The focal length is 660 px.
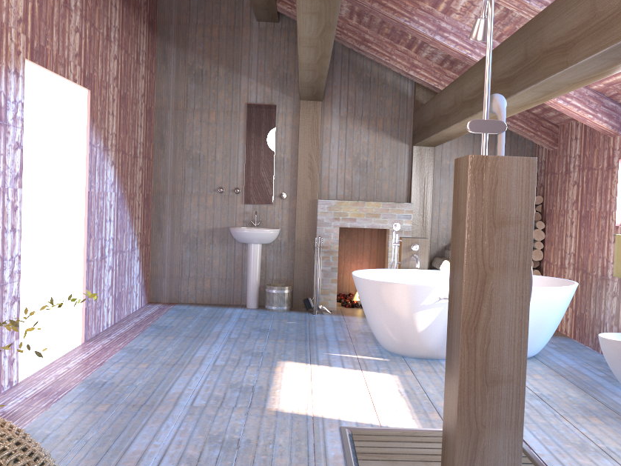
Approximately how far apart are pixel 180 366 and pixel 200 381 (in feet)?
1.48

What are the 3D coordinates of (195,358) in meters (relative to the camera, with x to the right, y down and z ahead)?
(-0.92, 0.99, 5.25)

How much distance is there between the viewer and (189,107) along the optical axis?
7819mm

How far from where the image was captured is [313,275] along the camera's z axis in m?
7.84

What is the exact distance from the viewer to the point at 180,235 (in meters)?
7.89

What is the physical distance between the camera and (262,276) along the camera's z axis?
793 centimetres

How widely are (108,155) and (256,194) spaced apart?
2.12m

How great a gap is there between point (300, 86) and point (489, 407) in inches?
193

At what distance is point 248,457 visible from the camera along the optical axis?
10.8ft

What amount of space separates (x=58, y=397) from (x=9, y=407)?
0.98 ft

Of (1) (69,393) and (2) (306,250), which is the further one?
(2) (306,250)

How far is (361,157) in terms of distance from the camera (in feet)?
25.8

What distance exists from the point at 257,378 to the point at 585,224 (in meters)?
3.65

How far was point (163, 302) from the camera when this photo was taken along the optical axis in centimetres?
793

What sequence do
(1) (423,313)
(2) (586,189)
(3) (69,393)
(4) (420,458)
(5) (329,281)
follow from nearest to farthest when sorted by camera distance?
1. (4) (420,458)
2. (3) (69,393)
3. (1) (423,313)
4. (2) (586,189)
5. (5) (329,281)

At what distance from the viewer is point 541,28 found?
3.58 meters

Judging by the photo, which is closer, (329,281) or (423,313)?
(423,313)

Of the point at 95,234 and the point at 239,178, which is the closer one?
the point at 95,234

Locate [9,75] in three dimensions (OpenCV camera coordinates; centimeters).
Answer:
(-188, -98, 414)

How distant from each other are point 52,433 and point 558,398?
319cm

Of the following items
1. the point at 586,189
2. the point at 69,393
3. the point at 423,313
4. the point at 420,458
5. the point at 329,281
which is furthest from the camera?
the point at 329,281

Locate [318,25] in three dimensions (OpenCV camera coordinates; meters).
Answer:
(0.06, -1.39, 4.40)

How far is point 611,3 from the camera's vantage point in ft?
8.99
